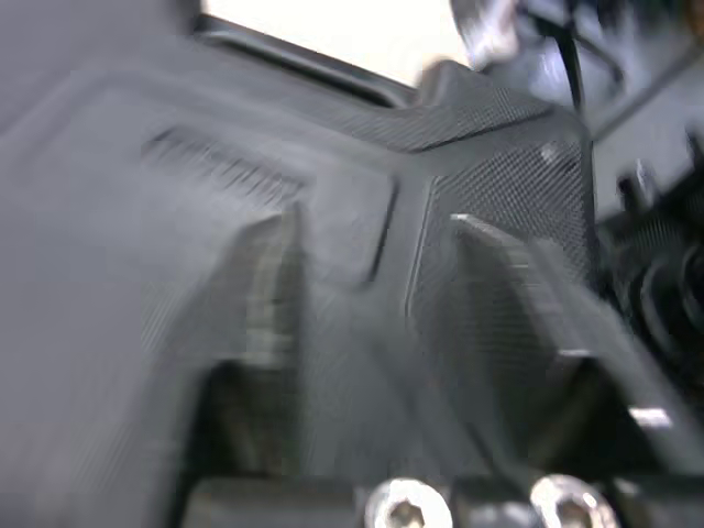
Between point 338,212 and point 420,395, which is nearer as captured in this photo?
point 420,395

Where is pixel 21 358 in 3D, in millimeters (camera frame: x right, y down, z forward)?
(-78, 23, 101)

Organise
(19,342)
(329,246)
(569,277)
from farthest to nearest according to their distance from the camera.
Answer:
(329,246)
(19,342)
(569,277)

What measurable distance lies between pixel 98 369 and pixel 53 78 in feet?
0.348

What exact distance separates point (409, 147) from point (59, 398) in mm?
127

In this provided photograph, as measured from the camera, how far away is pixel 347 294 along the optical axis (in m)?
0.124

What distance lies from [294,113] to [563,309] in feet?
0.419

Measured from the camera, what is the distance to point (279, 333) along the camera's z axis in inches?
2.44

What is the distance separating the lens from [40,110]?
0.138 m

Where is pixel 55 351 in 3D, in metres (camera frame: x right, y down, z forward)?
(-0.072, 0.022, 0.103)

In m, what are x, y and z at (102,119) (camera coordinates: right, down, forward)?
(-0.083, -0.047, 0.142)

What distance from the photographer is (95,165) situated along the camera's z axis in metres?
0.135

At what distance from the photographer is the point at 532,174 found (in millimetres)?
160

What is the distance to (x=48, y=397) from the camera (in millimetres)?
98

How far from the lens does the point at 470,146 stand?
0.159 metres

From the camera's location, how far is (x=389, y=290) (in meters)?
0.127

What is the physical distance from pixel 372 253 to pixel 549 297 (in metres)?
0.078

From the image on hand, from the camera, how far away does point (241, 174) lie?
141 millimetres

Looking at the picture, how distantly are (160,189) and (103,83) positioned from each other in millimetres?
51

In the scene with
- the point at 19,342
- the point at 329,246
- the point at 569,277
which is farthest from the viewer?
the point at 329,246

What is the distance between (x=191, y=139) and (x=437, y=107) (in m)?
0.092

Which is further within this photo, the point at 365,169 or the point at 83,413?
the point at 365,169

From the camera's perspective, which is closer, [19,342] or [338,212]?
[19,342]
